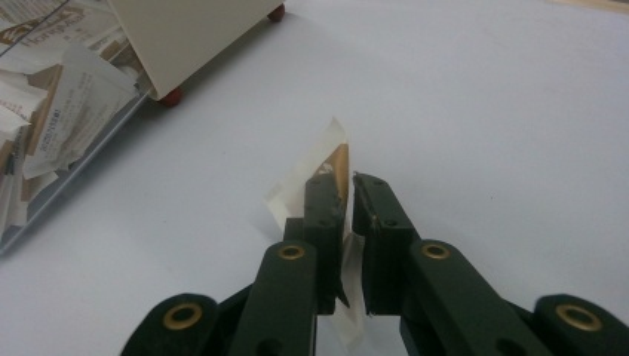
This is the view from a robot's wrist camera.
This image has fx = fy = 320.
**Any idea how far the spot at (487,25) is from the spot at (582,129)? Give it in meters.**
0.114 meters

**What distance is the spot at (487,25) from the camera at? Give it in meters.**
0.246 meters

**Okay, how far behind the spot at (582,129) does the spot at (422,55) sit? Give it in meters.**
0.050 meters

**How far off is the spot at (390,171) from whoever took this picture? Give it in meters.**
0.168 meters

**In this photo, does the spot at (66,110) lie less than 0.3 meters from the point the shot was taken from? Reply YES or NO.**
YES

**Could you work out the distance between the spot at (422,55) and the spot at (373,249)? Give it in meters.**
0.193 meters

**Which of the spot at (373,249) and the spot at (236,135) is at the front, depth-wise?**
The spot at (373,249)

**Tell me the distance between the spot at (390,171) and the spot at (236,135). Give it in meters.**
0.091 meters

